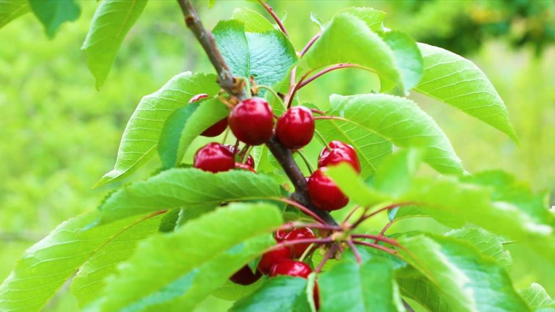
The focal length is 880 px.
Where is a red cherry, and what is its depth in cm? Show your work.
Location: (252, 121)
Endpoints: (250, 98), (255, 144)
Apparent span = √((255 − 250)² + (144 − 98)²) = 46 px
Real span ≈ 2.1 cm
Distance from the camera = focal length × real span / apparent span = 880 × 2.1 / 46 = 40.2 cm
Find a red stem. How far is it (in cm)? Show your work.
Location: (301, 209)
Endpoints: (274, 198), (327, 223)
Apparent span = √((327 − 274)² + (223 − 198)²) = 59 px
Real span ≈ 2.7 cm
Distance from the camera = focal length × real span / apparent span = 880 × 2.7 / 59 = 40.3 cm
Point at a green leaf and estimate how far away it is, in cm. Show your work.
Location: (187, 191)
Endpoints: (100, 204), (273, 181)
Apparent span = √((273 − 100)² + (204 − 181)²) = 175 px
Real span ≈ 7.5 cm
Distance from the camera = focal length × real span / apparent span = 880 × 7.5 / 175 = 37.7 cm
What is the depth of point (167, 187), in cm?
37.4
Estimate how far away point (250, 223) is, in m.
0.348
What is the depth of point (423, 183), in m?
0.336
